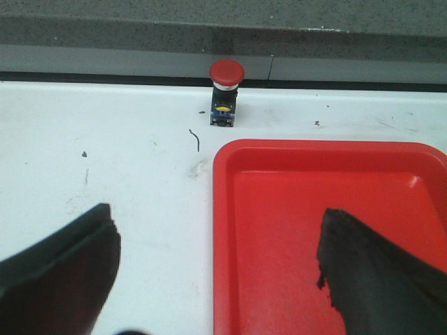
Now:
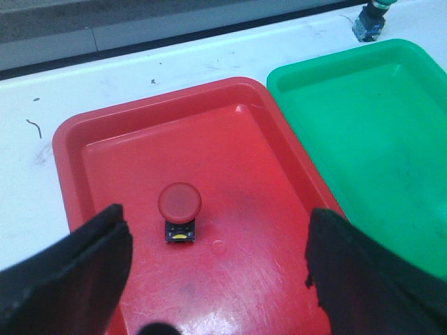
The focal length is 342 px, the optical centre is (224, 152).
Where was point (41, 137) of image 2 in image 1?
[198, 151]
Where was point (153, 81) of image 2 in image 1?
[317, 122]
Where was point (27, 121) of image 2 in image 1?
[190, 131]
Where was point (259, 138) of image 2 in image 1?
[434, 223]
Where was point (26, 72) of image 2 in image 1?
[198, 84]
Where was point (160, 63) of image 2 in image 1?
[327, 106]
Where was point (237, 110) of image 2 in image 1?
[412, 182]
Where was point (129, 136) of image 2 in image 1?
[283, 175]
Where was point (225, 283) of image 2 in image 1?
out of view
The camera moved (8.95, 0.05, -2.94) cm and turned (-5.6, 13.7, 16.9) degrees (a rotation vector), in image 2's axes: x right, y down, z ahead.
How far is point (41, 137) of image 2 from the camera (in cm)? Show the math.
Match in image 1: (198, 151)
Lens distortion: small
With the camera's turn undone = (198, 151) rotated by (5.6, -13.7, -16.9) degrees = (109, 137)
Parallax in x = 109 - 41 = 68 px
Pixels from centre = 109 - 224 = -115 px
Depth = (focal length · move right - pixels from centre · move ahead) / parallax = (342 · 8.95 - (-115) · (-2.94)) / 68 = (3060.9 - 338.1) / 68 = 2722.8 / 68 = 40.0 cm
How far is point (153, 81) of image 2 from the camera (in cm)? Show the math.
Match in image 1: (317, 122)
Lens distortion: small
With the camera's turn undone = (317, 122) rotated by (5.6, -13.7, -16.9) degrees = (218, 76)
Parallax in x = 218 - 153 = 65 px
Pixels from centre = 218 - 224 = -6 px
Depth = (focal length · move right - pixels from centre · move ahead) / parallax = (342 · 8.95 - (-6) · (-2.94)) / 65 = (3060.9 - 17.64) / 65 = 3043.26 / 65 = 46.8 cm
